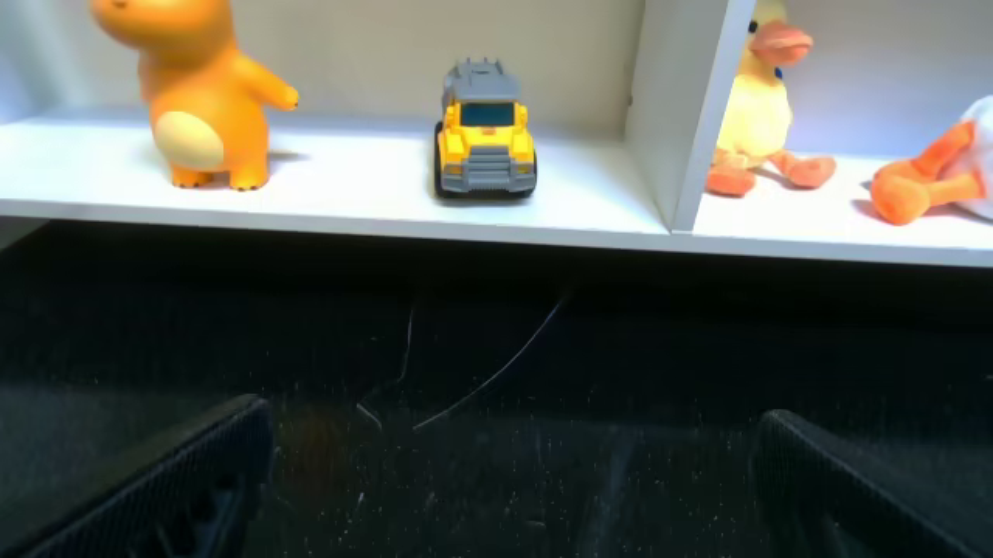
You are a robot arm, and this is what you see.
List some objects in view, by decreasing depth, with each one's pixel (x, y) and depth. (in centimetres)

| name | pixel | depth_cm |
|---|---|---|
| yellow plush duck | [757, 121] | 32.9 |
| white orange plush toy | [958, 168] | 30.0 |
| yellow toy truck | [484, 144] | 29.0 |
| orange dinosaur figurine | [205, 98] | 28.9 |

